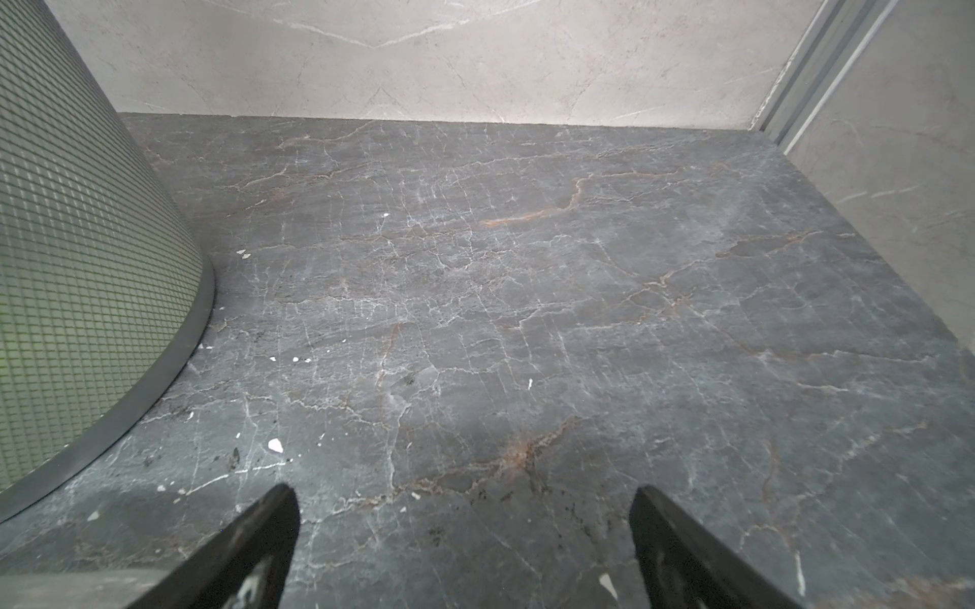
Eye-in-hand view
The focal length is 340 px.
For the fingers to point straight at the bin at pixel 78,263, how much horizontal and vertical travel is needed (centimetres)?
16.6 centimetres to the left, 3.7 centimetres up

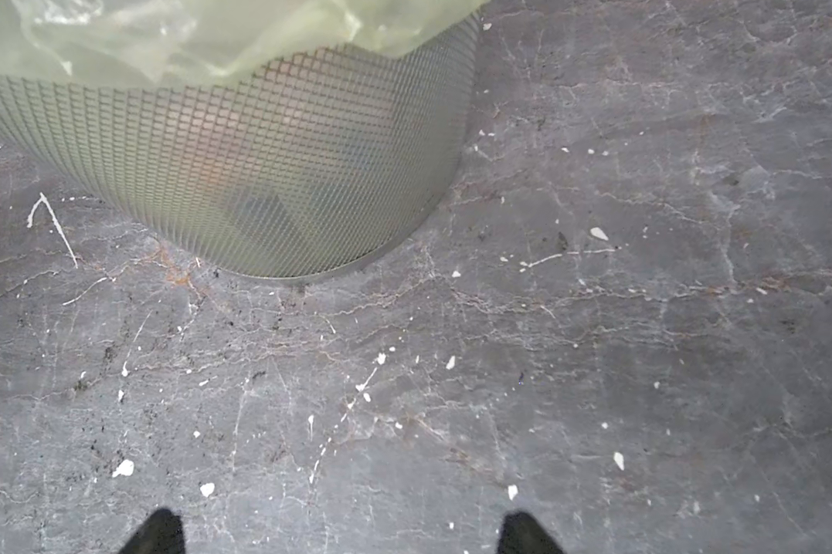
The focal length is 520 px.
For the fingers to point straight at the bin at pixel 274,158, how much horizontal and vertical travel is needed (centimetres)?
2.1 centimetres to the left, 3.0 centimetres up

